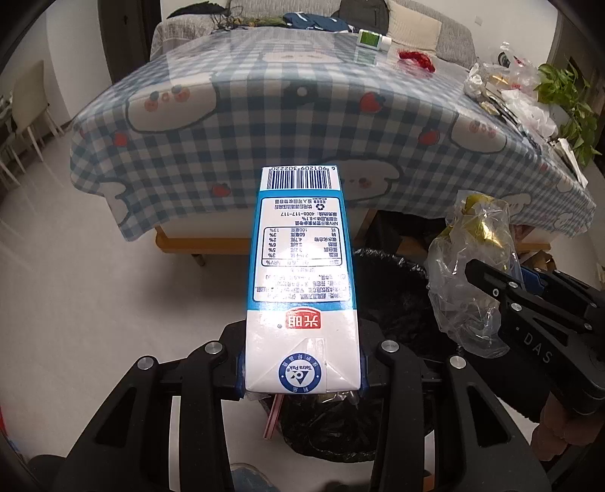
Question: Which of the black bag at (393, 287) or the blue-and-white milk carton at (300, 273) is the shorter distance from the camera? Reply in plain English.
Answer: Between the black bag at (393, 287) and the blue-and-white milk carton at (300, 273), the one closer to the camera is the blue-and-white milk carton.

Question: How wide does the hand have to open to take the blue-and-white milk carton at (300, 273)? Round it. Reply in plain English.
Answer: The width of the blue-and-white milk carton at (300, 273) is 4 centimetres.

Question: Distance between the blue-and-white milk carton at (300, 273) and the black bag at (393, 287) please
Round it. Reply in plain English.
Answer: Between the blue-and-white milk carton at (300, 273) and the black bag at (393, 287), the distance is 29 centimetres.

